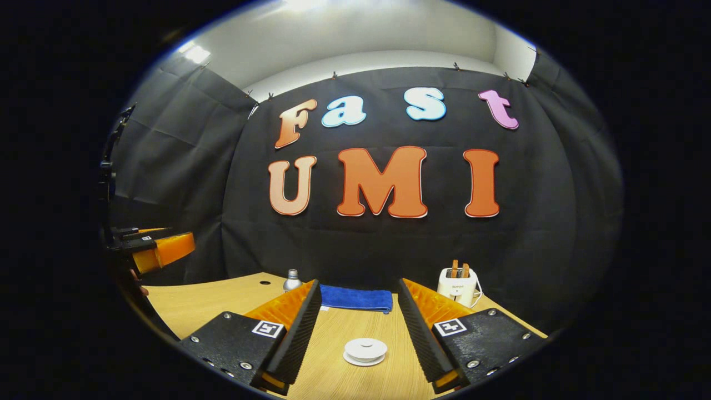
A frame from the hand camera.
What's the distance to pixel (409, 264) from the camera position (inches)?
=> 24 in.
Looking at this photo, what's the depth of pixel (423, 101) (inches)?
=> 26 in.
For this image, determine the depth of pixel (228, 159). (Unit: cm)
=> 85 cm.
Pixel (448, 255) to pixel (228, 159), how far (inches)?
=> 51 in.
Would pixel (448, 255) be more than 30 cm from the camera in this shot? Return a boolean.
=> True
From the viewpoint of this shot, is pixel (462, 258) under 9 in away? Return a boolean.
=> False
